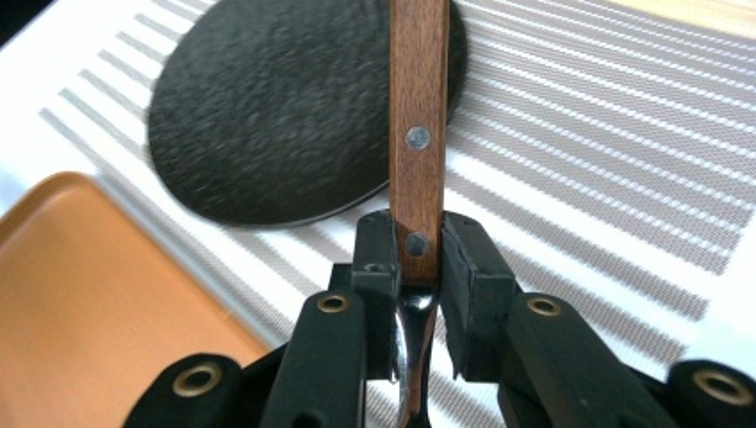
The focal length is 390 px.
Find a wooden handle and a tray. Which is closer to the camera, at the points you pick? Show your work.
Wooden handle: at (423, 74), depth ≈ 8.6 cm
Tray: at (109, 314), depth ≈ 22.4 cm
Depths: 8.6 < 22.4
Answer: wooden handle
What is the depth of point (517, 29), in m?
0.24
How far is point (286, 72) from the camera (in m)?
0.26
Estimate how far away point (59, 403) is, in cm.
20.9
